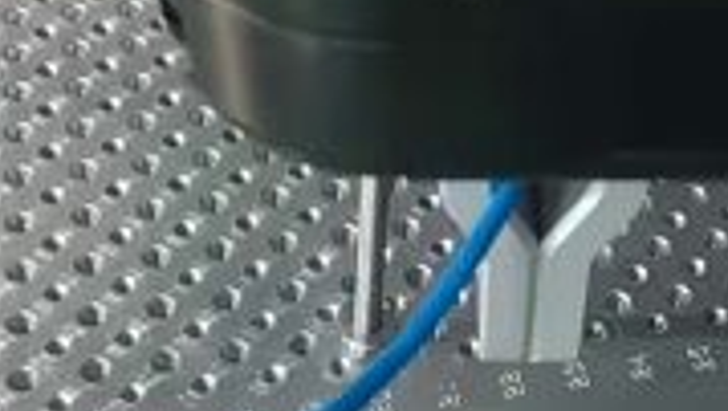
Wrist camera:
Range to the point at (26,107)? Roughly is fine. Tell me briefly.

Roughly 432 mm.

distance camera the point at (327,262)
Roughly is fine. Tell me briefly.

Depth: 392 mm.

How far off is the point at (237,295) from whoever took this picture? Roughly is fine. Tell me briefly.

Looks like 382 mm.

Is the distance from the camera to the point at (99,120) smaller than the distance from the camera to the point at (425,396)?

No

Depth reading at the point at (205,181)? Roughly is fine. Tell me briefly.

It's 412 mm away.

